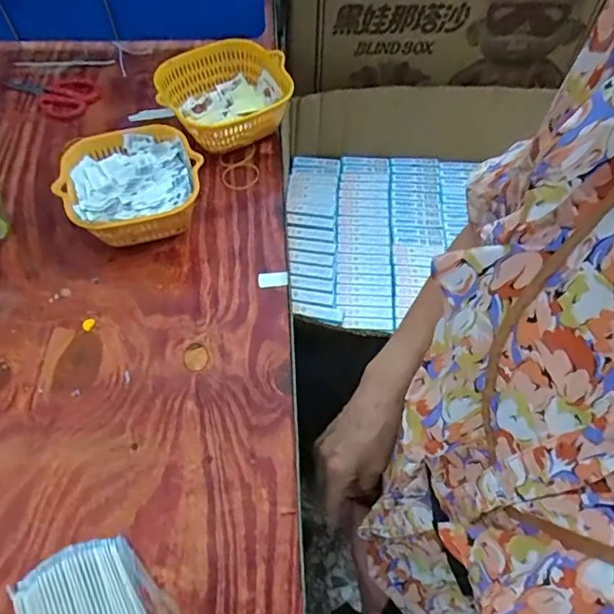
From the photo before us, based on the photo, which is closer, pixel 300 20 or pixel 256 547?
pixel 256 547

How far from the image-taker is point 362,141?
966mm

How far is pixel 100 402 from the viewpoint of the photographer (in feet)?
1.47

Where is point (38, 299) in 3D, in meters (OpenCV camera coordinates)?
(-0.282, -0.007, 0.509)

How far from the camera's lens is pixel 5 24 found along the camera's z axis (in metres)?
0.76

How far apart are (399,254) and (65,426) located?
59.0 cm

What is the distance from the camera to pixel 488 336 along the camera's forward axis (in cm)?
25.7

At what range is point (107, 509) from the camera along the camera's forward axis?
1.304ft

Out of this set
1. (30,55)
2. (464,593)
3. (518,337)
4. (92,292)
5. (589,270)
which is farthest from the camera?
(30,55)

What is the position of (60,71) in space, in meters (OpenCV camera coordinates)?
(-0.348, -0.330, 0.704)

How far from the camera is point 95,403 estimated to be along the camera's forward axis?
446 millimetres

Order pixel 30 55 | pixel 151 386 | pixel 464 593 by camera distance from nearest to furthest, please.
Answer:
pixel 464 593
pixel 151 386
pixel 30 55

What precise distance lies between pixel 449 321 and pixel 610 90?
0.438 feet

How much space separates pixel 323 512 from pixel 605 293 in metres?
0.90

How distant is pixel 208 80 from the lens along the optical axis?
25.81 inches

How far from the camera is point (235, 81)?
0.67 metres

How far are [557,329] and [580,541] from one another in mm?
92

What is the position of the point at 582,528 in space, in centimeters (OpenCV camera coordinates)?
(11.9, 9.6, 20.6)

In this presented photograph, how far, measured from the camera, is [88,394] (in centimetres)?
45.0

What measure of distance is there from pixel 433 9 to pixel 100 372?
74.5cm

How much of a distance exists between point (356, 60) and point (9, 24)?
0.54 meters

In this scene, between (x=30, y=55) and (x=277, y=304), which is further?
(x=30, y=55)

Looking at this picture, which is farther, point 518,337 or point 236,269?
point 236,269
